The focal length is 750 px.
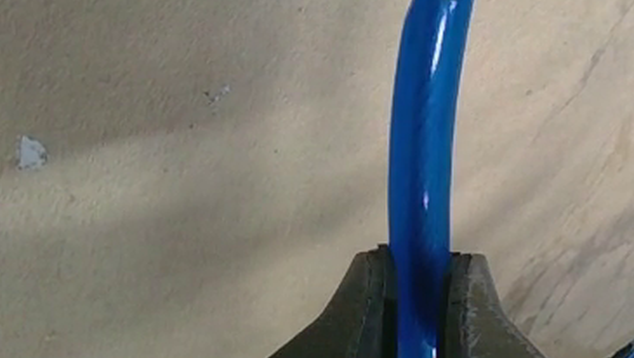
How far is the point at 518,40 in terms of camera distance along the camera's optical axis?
21.7 cm

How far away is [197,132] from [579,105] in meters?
0.158

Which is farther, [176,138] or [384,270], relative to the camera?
[176,138]

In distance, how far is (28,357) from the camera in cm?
17.0

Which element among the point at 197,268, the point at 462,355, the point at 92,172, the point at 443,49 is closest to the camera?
the point at 462,355

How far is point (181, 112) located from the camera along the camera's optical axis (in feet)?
0.520

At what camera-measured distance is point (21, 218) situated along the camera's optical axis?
0.151 metres

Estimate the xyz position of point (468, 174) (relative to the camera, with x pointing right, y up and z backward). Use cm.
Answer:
(5.0, 0.1, -24.1)

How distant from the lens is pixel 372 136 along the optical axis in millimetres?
200

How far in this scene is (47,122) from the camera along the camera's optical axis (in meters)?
0.143

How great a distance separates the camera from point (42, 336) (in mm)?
169

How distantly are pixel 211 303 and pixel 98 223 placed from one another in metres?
0.045

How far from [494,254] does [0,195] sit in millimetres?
187

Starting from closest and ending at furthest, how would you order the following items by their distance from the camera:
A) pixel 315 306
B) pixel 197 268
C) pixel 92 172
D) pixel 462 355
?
pixel 462 355
pixel 92 172
pixel 197 268
pixel 315 306

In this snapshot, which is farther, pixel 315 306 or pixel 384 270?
pixel 315 306

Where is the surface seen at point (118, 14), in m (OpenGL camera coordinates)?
(-0.034, 0.029, -0.138)

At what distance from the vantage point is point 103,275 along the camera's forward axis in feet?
0.558

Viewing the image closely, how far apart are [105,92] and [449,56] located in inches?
2.50

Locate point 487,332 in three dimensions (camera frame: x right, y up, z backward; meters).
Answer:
(0.023, -0.020, -0.098)

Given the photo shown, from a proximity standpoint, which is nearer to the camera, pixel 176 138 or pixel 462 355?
pixel 462 355

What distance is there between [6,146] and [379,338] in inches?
3.09

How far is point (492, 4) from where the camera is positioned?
0.201 metres

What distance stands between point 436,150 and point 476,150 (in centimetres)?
10.9
